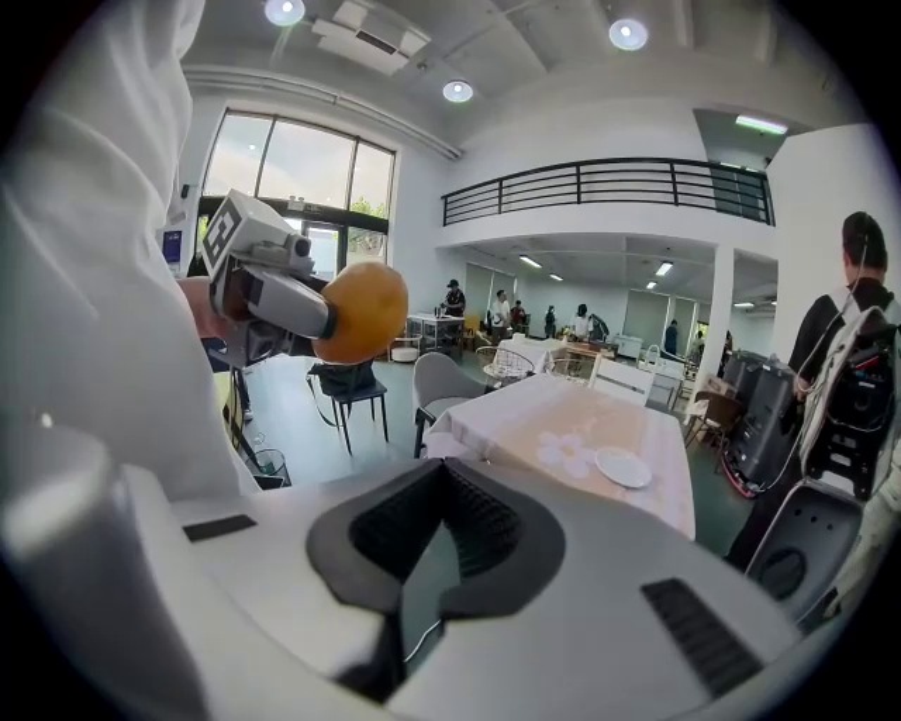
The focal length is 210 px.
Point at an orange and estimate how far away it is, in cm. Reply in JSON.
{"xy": [362, 311], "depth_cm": 13.4}
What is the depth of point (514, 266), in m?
6.21
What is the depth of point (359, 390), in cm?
146.9
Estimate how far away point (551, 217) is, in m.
3.05
